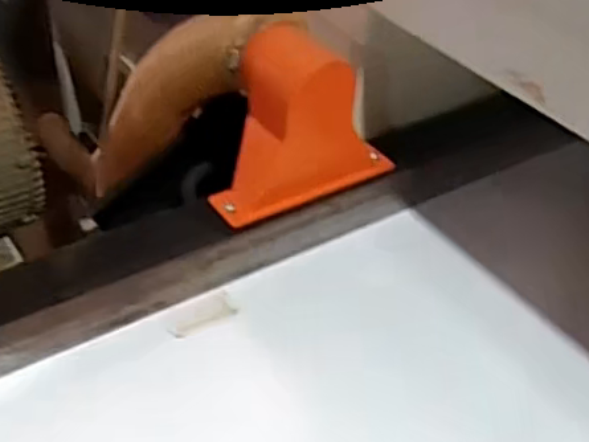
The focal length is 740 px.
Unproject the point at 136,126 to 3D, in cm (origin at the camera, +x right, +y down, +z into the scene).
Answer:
(-19.1, -11.5, 89.3)

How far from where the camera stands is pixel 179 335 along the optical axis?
2.067ft

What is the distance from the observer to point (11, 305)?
57.6cm

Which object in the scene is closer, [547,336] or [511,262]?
[547,336]

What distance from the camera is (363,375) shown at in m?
0.635

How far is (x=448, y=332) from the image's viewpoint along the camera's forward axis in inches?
25.08

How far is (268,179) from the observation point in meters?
0.664

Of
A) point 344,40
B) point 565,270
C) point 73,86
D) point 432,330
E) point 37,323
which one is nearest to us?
point 37,323

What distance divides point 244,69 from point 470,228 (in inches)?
13.51

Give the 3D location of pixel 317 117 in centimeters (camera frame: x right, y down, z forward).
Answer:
(2.0, -9.1, 65.0)

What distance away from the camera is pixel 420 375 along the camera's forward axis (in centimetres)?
62.7

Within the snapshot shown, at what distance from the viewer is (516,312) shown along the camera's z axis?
0.647m

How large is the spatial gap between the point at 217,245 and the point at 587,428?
0.331 metres

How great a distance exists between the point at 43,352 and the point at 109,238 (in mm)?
111

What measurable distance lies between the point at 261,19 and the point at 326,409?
0.348 metres

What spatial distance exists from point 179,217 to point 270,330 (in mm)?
130

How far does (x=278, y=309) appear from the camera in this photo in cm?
65.3

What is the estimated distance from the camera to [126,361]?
609mm

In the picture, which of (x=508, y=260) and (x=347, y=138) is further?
(x=508, y=260)

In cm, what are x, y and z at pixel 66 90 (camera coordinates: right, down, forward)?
(-56.7, -32.5, 183.2)

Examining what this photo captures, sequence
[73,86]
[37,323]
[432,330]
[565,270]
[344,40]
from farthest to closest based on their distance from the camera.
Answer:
[73,86] → [565,270] → [344,40] → [432,330] → [37,323]

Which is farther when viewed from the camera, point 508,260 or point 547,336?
point 508,260

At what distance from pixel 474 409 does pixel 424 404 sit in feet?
0.133
